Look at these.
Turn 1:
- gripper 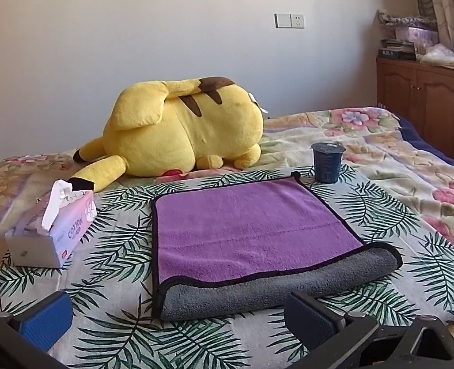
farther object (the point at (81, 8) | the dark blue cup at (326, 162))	The point at (81, 8).
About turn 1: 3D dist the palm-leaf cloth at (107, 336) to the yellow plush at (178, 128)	52.9 centimeters.
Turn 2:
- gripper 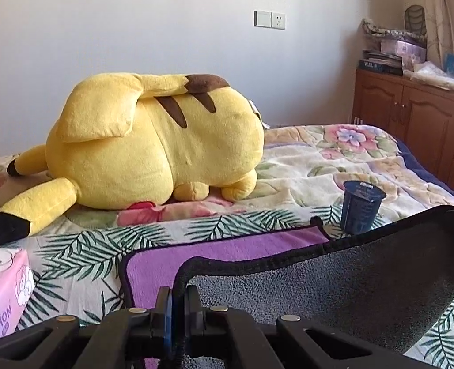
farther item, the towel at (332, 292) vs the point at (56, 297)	The point at (56, 297).
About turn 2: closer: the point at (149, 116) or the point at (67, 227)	The point at (67, 227).
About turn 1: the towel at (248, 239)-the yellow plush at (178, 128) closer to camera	The towel.
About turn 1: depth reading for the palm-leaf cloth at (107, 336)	29.4 centimeters.
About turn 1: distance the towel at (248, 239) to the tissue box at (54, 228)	27.0 centimeters.
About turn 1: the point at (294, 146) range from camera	92.1 centimeters.
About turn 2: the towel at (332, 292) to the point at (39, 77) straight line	151.5 centimeters.
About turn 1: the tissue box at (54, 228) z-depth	40.1 centimeters.
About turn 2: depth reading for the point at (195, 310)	10.7 centimeters.
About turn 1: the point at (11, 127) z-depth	157.6 centimeters.
